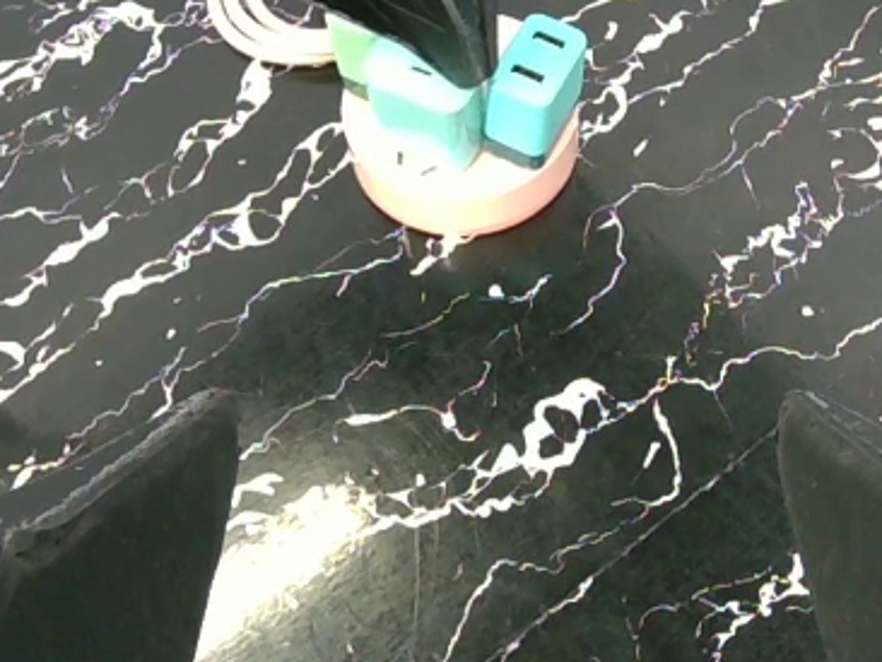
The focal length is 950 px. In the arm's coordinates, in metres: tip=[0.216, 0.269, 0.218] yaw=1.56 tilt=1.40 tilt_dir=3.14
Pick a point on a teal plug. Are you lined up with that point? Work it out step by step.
Teal plug: pixel (536, 90)
Going straight down, the gripper lands at: (528, 645)
Error right in the image ≈ 0.006 m
Error up in the image ≈ 0.177 m
Image right, in the arm's axes = (cos(yaw), sin(yaw)) = (cos(1.56), sin(1.56)) = (0.011, 1.000)
Image up, in the arm's axes = (-sin(yaw), cos(yaw)) = (-1.000, 0.011)
Move = error right × image right + error up × image up = 0.006 × (0.011, 1.000) + 0.177 × (-1.000, 0.011) = (-0.177, 0.008) m
Target = tip + move = (0.216, 0.269) + (-0.177, 0.008) = (0.039, 0.277) m
Length of the move = √((-0.177)² + 0.008²) = 0.177 m
Lined up (within 0.02 m)? 0.177 ≥ 0.02, so no
